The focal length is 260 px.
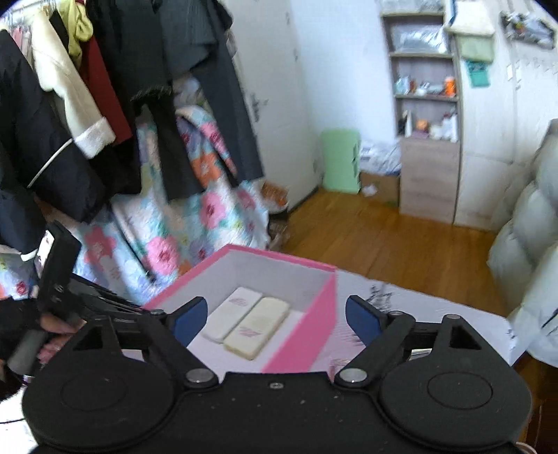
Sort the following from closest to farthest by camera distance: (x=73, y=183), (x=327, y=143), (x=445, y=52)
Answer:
(x=73, y=183)
(x=445, y=52)
(x=327, y=143)

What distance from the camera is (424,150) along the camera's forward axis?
153.8cm

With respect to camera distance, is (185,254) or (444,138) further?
(444,138)

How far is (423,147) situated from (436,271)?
34.34 inches

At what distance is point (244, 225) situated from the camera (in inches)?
49.03

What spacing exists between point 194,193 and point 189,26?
677 millimetres

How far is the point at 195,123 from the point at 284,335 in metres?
0.94

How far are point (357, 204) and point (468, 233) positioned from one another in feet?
3.23

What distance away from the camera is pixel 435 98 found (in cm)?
131.7

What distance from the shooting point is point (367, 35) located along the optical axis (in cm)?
146.5

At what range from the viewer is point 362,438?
3.7 centimetres

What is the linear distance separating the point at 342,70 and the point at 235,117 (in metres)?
1.49

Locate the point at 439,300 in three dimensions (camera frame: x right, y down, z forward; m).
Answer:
(0.290, 0.103, 0.388)

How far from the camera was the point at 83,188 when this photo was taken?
527 mm

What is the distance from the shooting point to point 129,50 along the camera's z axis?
0.58 metres

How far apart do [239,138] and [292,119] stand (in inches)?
50.21

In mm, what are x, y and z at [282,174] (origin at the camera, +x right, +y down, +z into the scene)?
(54, -546, 2051)

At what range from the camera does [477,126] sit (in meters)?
1.17

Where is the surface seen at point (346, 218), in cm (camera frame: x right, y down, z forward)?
(55.7, -18.4, 198.1)

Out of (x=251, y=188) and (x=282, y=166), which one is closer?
(x=251, y=188)

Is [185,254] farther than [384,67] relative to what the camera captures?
No

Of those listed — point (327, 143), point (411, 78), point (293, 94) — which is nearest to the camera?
point (411, 78)

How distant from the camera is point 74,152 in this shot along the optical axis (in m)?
0.49
